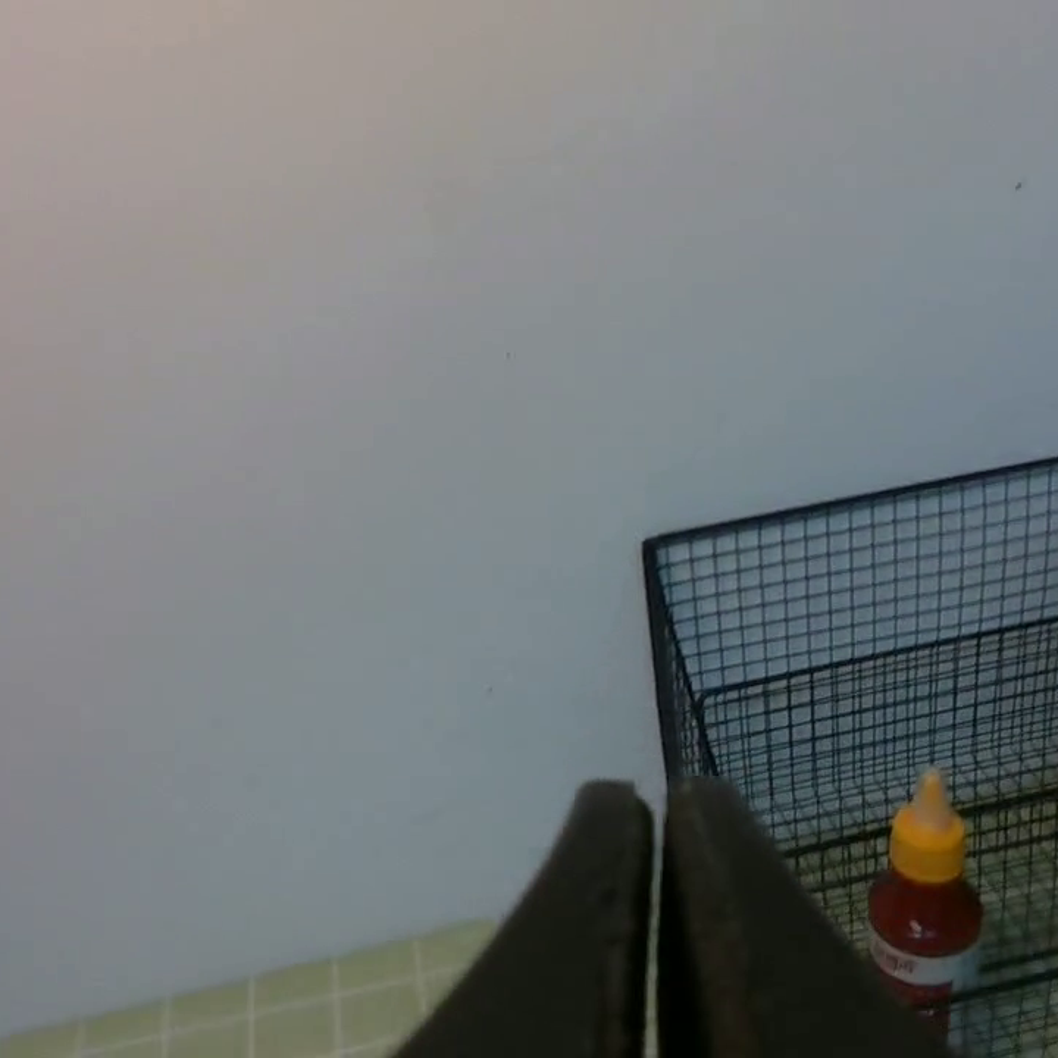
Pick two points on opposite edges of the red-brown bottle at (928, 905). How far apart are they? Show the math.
Physical size ≈ 5.2 cm
Opposite edges: (869, 905), (980, 905)
Size in pixels = 980 − 869 = 111 px
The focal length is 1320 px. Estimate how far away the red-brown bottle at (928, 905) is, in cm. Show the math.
Depth = focal length × physical size ÷ size in pixels = 1320 × 5.2 ÷ 111 = 61.8 cm
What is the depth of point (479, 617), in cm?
69.3
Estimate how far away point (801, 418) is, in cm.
68.0
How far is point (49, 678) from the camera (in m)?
0.651
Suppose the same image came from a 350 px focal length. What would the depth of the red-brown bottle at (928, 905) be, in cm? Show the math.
Depth = focal length × physical size ÷ size in pixels = 350 × 5.2 ÷ 111 = 16.4 cm
